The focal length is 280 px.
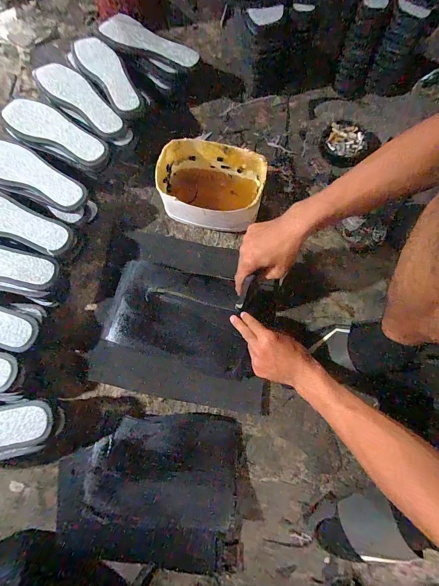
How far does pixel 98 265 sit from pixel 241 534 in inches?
21.72

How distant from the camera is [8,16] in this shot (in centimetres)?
76.0

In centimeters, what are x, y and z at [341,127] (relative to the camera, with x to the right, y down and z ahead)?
(27.6, -37.5, 63.7)

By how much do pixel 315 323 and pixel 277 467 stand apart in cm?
26.6

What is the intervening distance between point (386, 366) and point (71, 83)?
788mm

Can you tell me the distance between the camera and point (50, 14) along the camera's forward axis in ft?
2.519

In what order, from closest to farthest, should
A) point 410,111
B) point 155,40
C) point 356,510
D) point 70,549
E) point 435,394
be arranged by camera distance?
point 435,394 → point 356,510 → point 70,549 → point 155,40 → point 410,111

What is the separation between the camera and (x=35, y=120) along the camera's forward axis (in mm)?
554

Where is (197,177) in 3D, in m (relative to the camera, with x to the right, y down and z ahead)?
(-0.046, -0.242, 0.588)

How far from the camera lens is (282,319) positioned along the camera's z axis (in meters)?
0.552

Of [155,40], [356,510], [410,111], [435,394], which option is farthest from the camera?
[410,111]

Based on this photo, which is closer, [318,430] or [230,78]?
[318,430]

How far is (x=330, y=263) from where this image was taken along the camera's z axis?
58.4 cm

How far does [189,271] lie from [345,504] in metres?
0.492

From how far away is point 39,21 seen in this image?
75.6 cm

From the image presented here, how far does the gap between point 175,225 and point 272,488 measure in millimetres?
537

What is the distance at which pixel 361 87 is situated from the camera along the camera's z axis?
67.8 centimetres

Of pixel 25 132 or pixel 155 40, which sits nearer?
pixel 25 132

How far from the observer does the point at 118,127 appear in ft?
1.839

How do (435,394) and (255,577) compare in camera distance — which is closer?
(435,394)

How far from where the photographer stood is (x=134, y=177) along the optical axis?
60.1 cm

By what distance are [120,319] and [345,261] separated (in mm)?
463

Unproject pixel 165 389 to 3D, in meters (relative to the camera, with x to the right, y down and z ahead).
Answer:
(-0.101, 0.180, 0.525)
